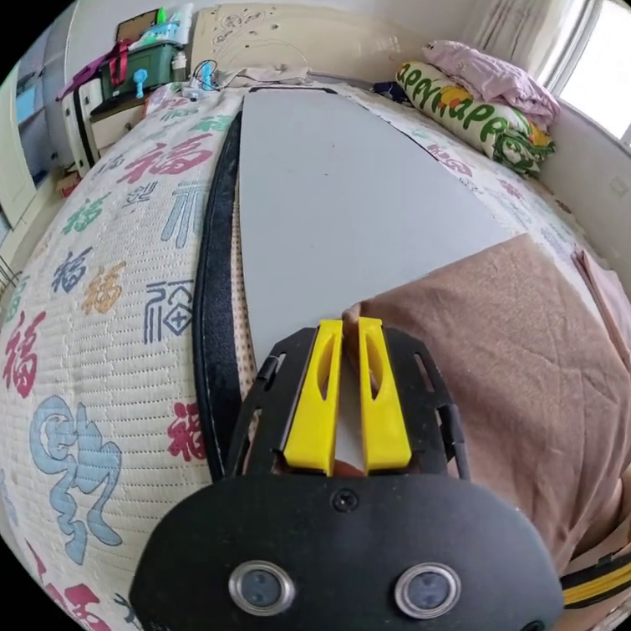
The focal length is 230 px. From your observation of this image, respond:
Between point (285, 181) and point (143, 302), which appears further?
point (285, 181)

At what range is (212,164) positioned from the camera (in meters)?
0.456

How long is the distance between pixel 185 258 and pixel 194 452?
0.808ft

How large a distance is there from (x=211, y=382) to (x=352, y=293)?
18.4 cm

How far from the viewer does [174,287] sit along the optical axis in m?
0.280

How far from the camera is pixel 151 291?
0.275 m

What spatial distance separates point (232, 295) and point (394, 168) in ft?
1.602

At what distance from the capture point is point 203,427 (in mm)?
201

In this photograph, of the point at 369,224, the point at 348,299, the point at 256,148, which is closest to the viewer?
the point at 348,299

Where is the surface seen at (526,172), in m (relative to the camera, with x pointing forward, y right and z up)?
(0.989, 1.400, 1.014)

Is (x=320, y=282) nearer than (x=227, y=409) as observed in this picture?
No

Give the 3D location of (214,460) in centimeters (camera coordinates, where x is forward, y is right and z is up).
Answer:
(18.5, -9.8, -13.2)

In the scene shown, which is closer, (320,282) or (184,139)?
(320,282)

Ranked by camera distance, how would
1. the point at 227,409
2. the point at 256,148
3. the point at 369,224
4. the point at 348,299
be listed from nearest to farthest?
the point at 227,409 → the point at 348,299 → the point at 369,224 → the point at 256,148

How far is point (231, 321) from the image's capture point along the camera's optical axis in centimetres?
25.3

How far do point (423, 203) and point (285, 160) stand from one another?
30.7cm

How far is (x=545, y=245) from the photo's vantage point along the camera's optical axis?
1.580 ft

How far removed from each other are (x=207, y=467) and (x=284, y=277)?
0.222 meters

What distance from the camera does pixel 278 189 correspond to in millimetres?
380

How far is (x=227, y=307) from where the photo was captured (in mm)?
260

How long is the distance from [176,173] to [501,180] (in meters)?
1.226

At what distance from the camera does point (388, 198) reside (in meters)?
0.403

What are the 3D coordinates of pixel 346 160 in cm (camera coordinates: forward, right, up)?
(46.8, 5.9, 35.5)
